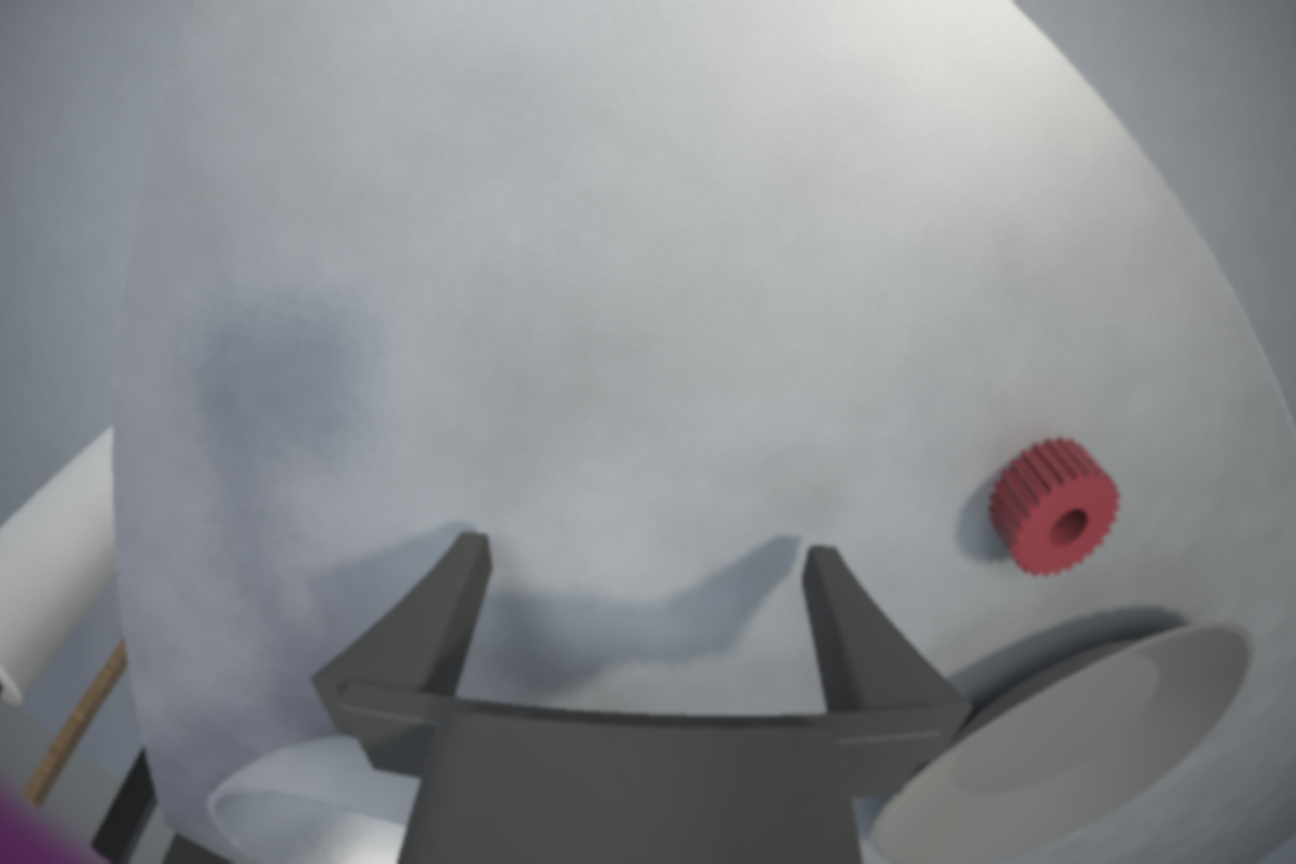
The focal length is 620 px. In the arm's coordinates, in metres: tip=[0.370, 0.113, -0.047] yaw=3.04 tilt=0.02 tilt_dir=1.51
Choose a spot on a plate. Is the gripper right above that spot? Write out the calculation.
Plate: pixel (1069, 747)
Going straight down, the gripper lands at: (648, 532)
Gap right in the picture ≈ 0.183 m
Gap up in the picture ≈ -0.116 m
Picture right, in the arm's axes = (cos(yaw), sin(yaw)) = (cos(3.04), sin(3.04)) = (-0.995, 0.101)
Picture up, in the arm's axes = (-sin(yaw), cos(yaw)) = (-0.101, -0.995)
Move = gap right × picture right + gap up × picture up = 0.183 × (-0.995, 0.101) + (-0.116) × (-0.101, -0.995) = (-0.170, 0.134) m
Goal = tip + move = (0.370, 0.113) + (-0.170, 0.134) = (0.200, 0.247) m
Distance to move = √((-0.170)² + 0.134²) = 0.216 m
Lined up (within 0.02 m)? 0.216 ≥ 0.02, so no
